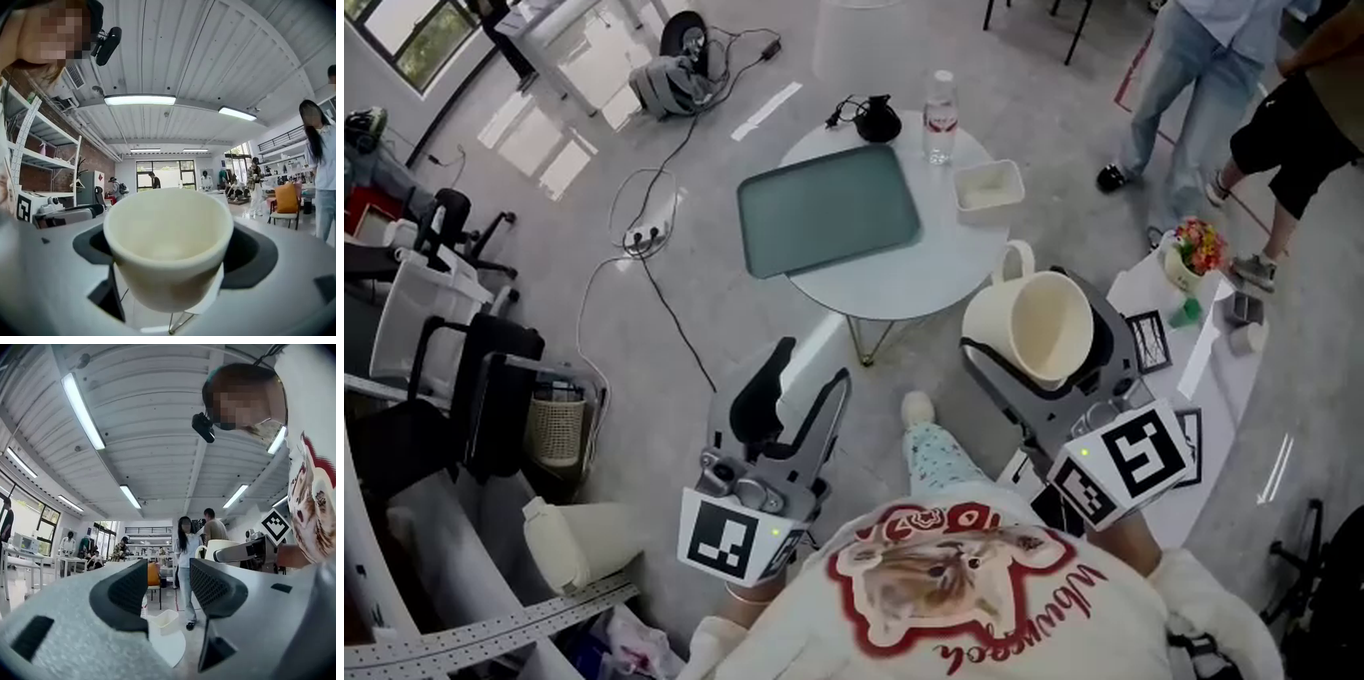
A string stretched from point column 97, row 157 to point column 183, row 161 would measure 398 cm.
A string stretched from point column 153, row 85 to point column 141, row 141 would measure 229 cm.
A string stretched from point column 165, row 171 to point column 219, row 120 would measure 331 cm.
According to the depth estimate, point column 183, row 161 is 521 cm from the camera.
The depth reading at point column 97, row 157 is 322 cm.
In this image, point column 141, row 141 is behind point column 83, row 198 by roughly 175 cm.
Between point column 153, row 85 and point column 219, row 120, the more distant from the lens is point column 219, row 120.
